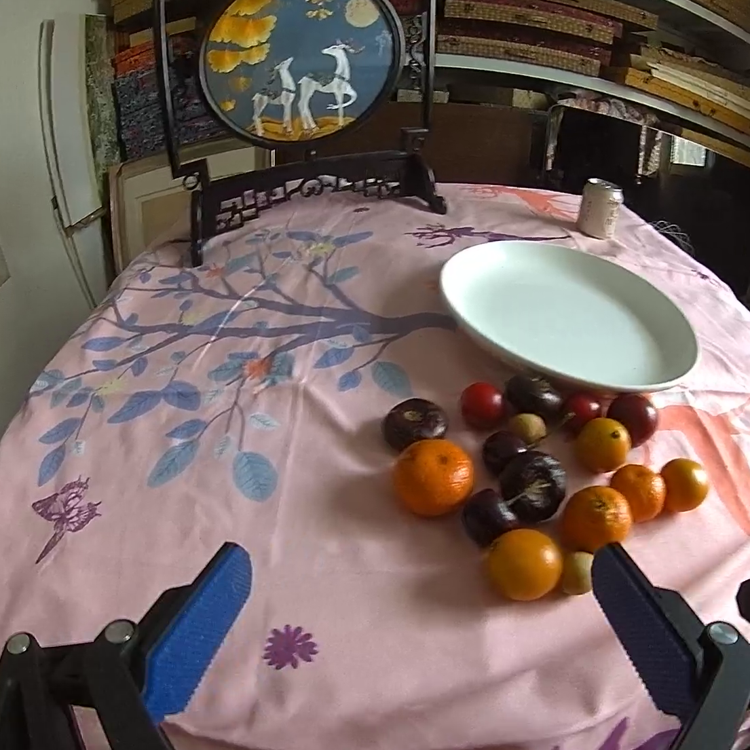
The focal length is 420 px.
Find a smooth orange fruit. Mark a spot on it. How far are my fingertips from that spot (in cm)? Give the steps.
Where the fingertips would meet: pixel (418, 534), depth: about 13.1 cm
Smooth orange fruit: pixel (432, 474), depth: about 22.1 cm
Ahead = object depth - fingertip depth = 22.1 - 13.1 = 9.0 cm
Right of the fingertips: about 0.7 cm
Down from the fingertips: about -0.9 cm
Total distance = sqrt(ahead^2 + right^2 + down^2) = sqrt(9.0^2 + 0.7^2 + (-0.9)^2) = 9.1 cm
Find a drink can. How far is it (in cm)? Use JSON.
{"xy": [602, 198], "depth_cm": 52.8}
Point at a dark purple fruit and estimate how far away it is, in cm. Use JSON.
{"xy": [534, 480], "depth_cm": 22.7}
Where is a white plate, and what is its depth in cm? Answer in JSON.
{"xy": [560, 311], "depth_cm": 38.9}
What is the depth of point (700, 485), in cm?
22.6
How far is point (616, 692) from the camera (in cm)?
14.2
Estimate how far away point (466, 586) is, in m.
0.21
